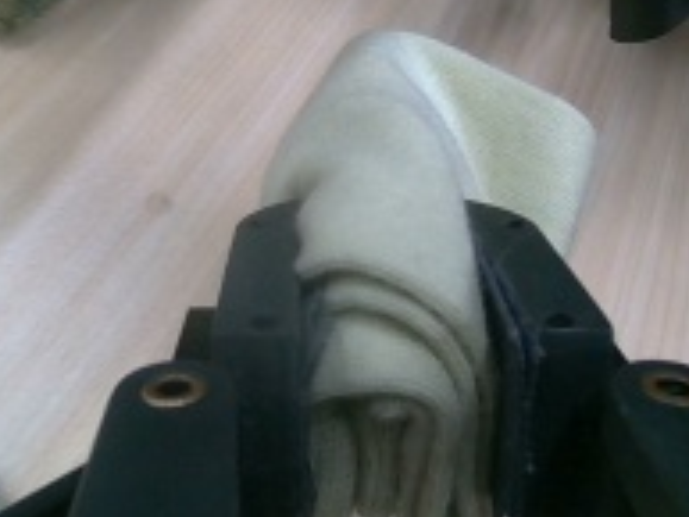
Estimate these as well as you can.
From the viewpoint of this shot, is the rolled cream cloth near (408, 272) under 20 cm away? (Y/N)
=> Y
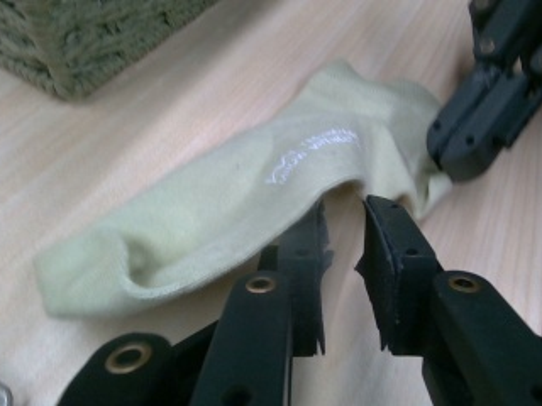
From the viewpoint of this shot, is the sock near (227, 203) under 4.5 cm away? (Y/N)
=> N
